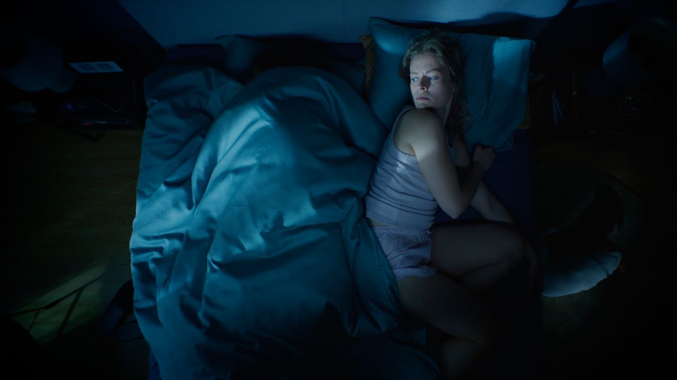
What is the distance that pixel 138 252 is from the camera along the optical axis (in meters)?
1.10

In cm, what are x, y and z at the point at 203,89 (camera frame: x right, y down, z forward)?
(-65, -49, 136)

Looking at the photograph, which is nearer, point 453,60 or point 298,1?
point 453,60

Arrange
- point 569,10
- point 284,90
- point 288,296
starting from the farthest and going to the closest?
point 569,10
point 284,90
point 288,296

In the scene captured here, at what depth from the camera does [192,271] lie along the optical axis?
95cm

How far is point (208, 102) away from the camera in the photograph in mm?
1350

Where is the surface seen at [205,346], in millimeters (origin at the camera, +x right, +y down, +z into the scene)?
(-412, 487, 869)

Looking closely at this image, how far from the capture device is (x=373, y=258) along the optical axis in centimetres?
107

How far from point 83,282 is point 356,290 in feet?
5.39

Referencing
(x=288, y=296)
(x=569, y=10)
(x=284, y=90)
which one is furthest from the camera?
(x=569, y=10)

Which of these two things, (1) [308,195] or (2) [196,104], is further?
(2) [196,104]

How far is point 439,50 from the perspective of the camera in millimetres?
1051

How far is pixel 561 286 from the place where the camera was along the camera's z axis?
1.33 m

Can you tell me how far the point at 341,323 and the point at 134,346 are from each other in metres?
1.20

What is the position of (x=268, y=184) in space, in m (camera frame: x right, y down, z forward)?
(-0.25, -0.02, 0.98)

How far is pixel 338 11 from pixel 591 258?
5.60 ft

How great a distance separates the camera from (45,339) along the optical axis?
151cm

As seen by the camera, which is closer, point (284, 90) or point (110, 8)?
point (284, 90)

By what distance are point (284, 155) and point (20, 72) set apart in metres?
1.26

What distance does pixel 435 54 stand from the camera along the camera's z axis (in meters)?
1.05

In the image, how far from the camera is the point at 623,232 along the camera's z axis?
5.40 ft

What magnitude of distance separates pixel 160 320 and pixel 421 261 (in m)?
0.94

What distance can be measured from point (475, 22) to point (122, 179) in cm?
226
